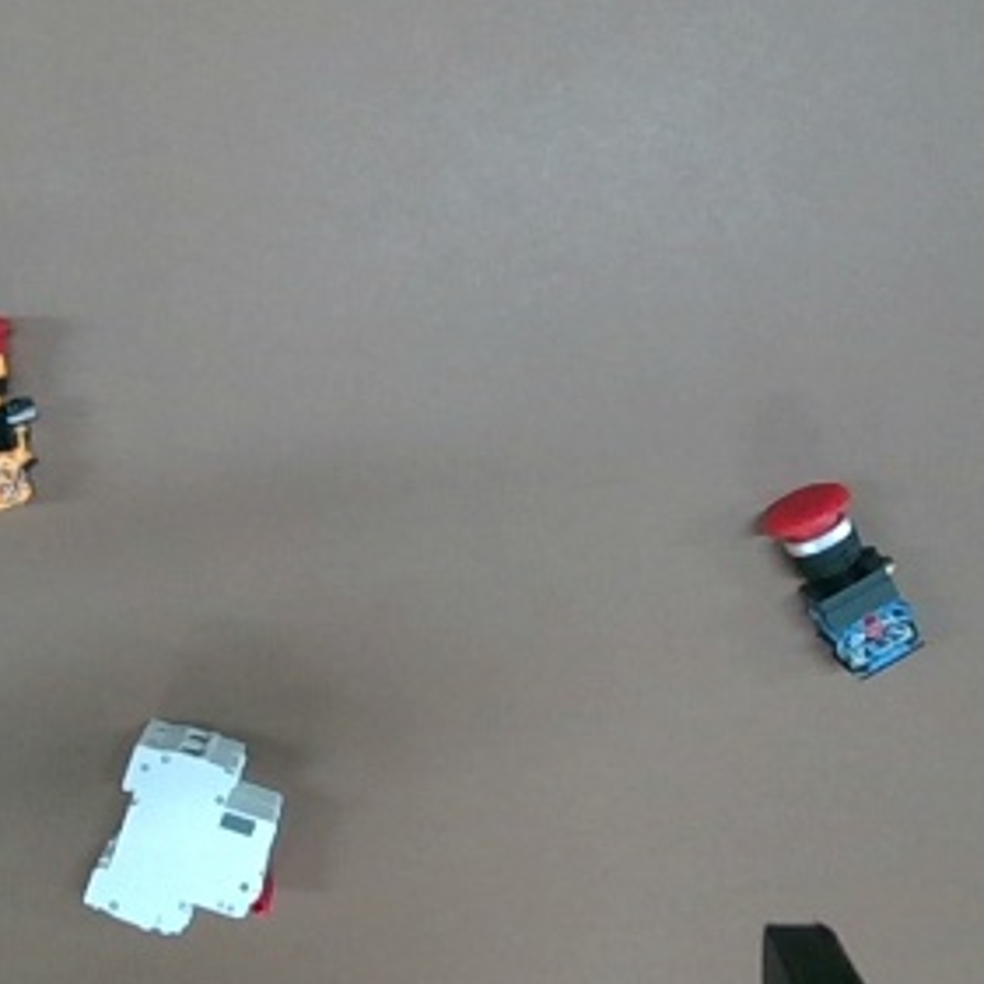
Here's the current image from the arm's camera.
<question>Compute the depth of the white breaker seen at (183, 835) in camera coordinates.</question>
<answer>55.8 cm or so.</answer>
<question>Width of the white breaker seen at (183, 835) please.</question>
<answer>It measures about 6.3 cm.</answer>
